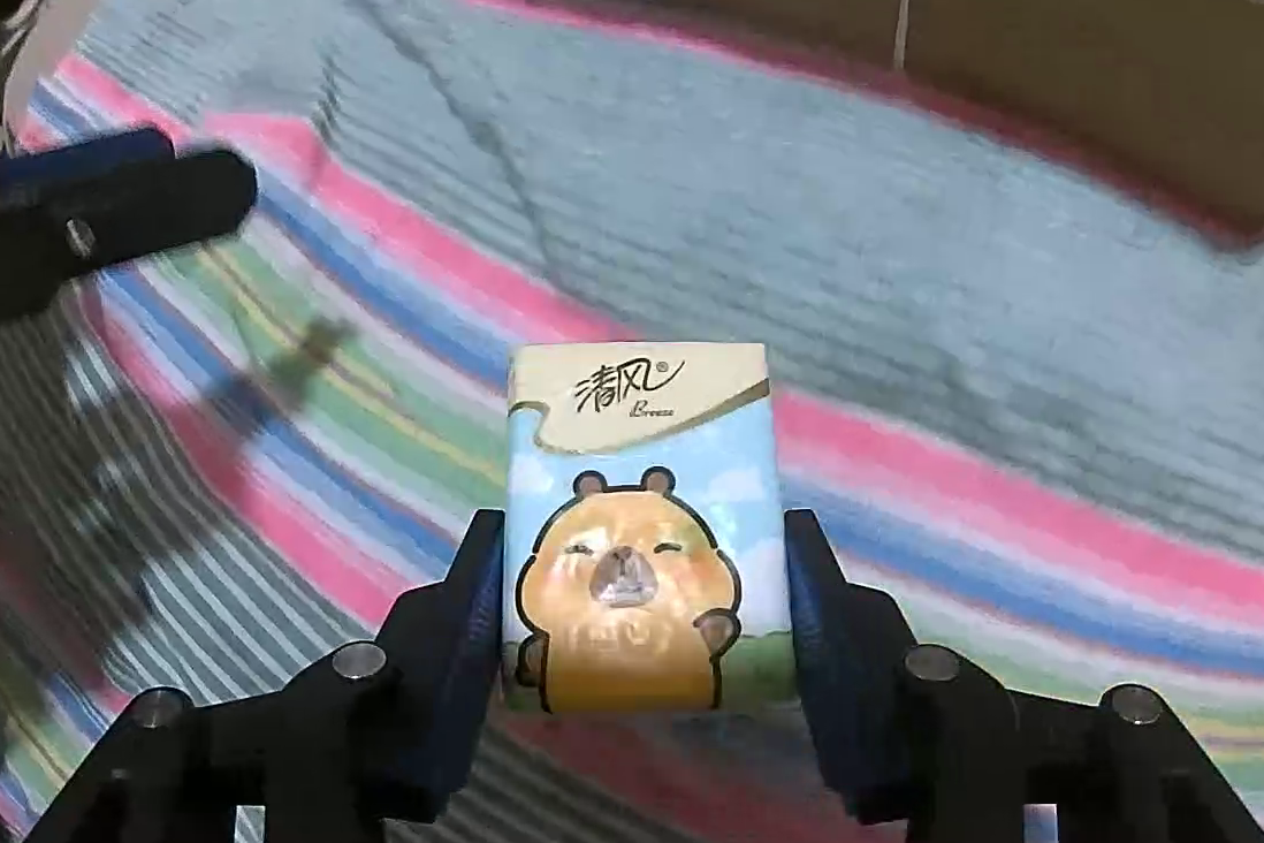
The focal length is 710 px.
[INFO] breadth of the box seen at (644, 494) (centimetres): 4.2
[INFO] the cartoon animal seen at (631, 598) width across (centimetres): 3.3
